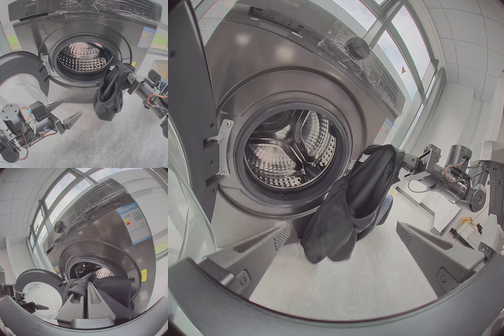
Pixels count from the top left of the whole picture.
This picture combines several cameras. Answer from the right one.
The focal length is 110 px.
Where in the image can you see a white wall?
(459, 109)

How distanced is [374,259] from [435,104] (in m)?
2.780

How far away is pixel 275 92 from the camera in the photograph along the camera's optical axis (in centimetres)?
18.5

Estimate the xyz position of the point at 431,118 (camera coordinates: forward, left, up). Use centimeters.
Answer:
(175.1, -192.9, 102.3)

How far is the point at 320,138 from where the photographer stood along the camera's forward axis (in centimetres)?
62.2

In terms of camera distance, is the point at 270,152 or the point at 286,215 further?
the point at 270,152

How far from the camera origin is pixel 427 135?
1842 millimetres

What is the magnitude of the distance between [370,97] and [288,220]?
506 millimetres

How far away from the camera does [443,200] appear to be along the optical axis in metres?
1.697

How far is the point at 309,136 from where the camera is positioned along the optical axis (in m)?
0.583

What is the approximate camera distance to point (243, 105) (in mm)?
165

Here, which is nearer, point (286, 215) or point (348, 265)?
point (286, 215)

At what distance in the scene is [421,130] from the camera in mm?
1786

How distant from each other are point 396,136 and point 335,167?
193.7 cm

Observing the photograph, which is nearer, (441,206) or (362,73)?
(362,73)

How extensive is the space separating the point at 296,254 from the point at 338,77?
686 mm

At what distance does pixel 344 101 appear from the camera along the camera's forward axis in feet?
0.873

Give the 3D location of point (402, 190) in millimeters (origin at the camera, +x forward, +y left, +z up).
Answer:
(2195, -1433, -497)
